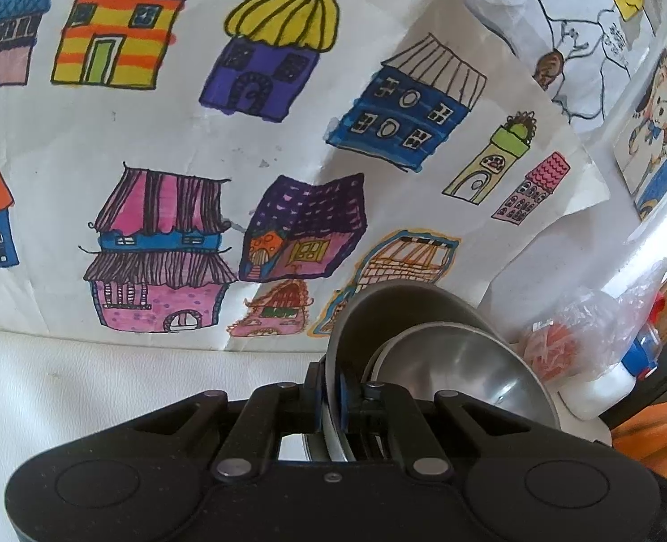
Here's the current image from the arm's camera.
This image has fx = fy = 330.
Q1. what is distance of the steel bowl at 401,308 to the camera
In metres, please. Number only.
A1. 0.196

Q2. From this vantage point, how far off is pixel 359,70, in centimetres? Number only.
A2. 10.7

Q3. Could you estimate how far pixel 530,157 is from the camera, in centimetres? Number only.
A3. 16.5

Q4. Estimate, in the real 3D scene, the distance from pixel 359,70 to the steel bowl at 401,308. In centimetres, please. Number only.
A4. 13.5

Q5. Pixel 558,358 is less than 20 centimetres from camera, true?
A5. No.

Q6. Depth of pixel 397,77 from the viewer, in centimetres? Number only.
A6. 11.3

